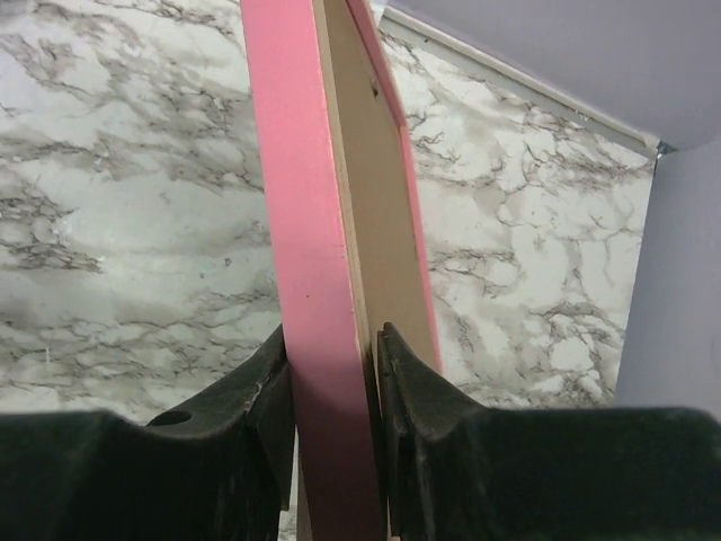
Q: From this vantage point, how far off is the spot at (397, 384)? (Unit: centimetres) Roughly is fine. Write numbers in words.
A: Nine centimetres.
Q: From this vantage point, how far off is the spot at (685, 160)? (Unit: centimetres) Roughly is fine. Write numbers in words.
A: Fifty-seven centimetres.
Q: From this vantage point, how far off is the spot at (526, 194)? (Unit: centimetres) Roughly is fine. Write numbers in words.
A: Fifty centimetres.
